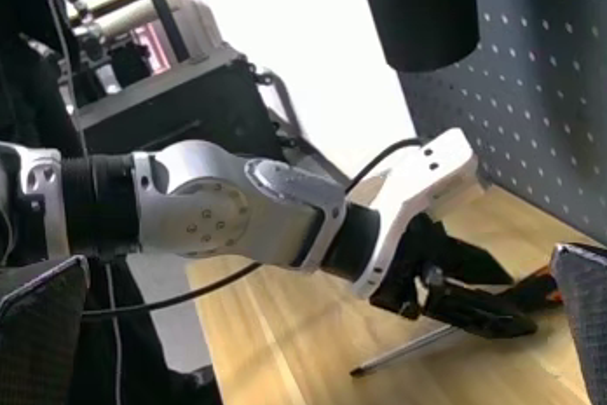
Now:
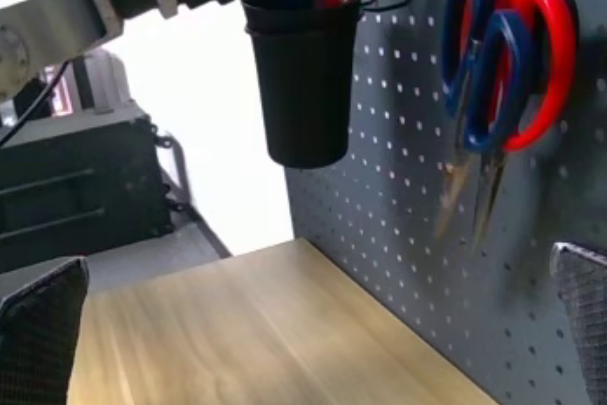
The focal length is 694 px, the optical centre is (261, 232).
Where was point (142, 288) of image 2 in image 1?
hidden
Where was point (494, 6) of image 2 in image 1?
out of view
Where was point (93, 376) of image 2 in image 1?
[235, 331]
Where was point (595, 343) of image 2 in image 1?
on the gripper
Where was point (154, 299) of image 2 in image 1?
hidden
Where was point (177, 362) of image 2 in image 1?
[320, 305]
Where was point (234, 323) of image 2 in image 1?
hidden
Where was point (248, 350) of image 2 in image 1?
hidden
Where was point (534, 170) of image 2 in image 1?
out of view
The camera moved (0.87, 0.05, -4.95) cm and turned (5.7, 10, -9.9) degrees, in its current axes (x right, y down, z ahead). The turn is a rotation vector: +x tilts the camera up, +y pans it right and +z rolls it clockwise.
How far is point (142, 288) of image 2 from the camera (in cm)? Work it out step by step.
Same point in image 1: hidden, so can't triangulate
Estimated depth: about 75.0 cm
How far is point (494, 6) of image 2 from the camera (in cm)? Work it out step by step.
Same point in image 1: out of view, so can't triangulate
Estimated depth: about 32.0 cm
